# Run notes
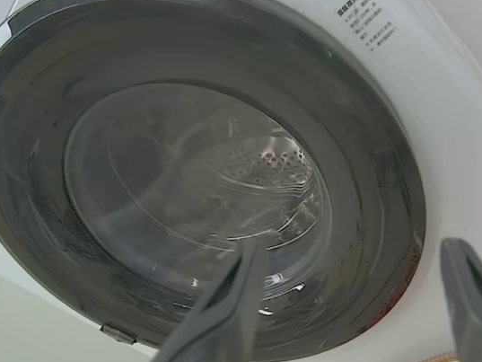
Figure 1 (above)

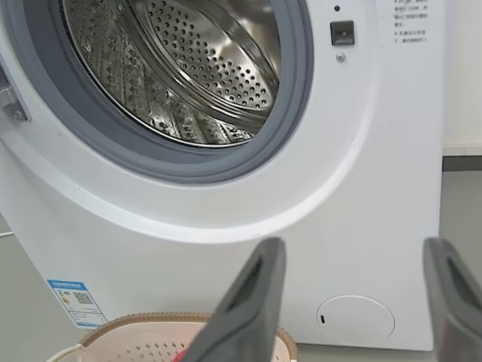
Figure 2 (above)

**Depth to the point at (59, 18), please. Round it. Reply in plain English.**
Maybe 60 centimetres.

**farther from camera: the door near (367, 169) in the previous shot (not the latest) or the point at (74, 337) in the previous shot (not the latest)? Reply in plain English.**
I think the point at (74, 337) in the previous shot (not the latest).

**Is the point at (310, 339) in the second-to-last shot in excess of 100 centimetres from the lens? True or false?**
false

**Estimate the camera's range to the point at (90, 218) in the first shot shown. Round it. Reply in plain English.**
Around 59 centimetres.

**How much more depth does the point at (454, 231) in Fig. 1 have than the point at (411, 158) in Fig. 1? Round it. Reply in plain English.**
Roughly 7 centimetres.

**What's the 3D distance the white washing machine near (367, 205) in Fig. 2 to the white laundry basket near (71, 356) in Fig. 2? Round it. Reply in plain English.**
Around 42 centimetres.

